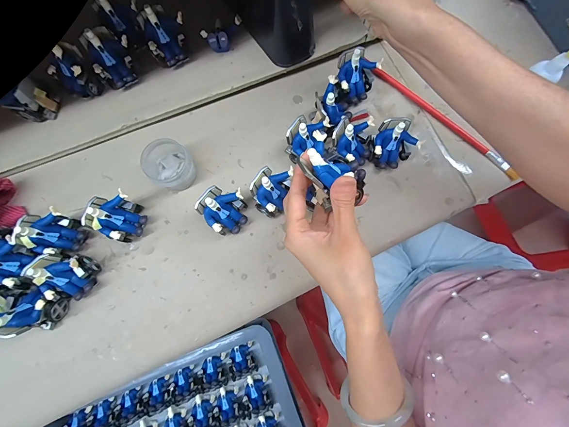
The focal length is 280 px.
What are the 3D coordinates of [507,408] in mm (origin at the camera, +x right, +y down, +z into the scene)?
(142, 124, 181)

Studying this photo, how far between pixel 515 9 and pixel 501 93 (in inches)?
12.81

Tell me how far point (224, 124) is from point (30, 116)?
0.236m

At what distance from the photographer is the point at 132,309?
1.107ft

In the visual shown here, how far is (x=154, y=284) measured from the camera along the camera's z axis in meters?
0.341

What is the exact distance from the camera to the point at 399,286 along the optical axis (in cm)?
47.1

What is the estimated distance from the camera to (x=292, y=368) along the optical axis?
902mm

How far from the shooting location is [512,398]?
0.185m

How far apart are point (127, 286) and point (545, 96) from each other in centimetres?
44.9

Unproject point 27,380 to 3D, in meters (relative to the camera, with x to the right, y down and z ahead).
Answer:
(-0.288, 0.187, 0.320)

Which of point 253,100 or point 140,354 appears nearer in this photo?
point 140,354

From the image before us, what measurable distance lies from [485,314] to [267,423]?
41.9cm

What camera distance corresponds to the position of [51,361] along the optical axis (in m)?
0.325

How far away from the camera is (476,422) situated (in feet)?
0.621

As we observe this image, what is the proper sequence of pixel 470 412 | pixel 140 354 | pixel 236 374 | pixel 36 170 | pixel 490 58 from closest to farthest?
1. pixel 470 412
2. pixel 490 58
3. pixel 140 354
4. pixel 36 170
5. pixel 236 374

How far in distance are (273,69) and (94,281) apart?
34.2 centimetres

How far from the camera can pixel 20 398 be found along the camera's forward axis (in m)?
0.316

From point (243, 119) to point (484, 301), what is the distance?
0.350 metres

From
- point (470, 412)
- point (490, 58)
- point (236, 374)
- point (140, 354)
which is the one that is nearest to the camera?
point (470, 412)

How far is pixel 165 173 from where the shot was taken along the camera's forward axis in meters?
0.347

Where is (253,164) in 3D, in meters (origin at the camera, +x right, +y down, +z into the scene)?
(-0.040, -0.064, 0.372)

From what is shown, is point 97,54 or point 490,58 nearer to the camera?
point 490,58

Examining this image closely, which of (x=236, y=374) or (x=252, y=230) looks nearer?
(x=252, y=230)
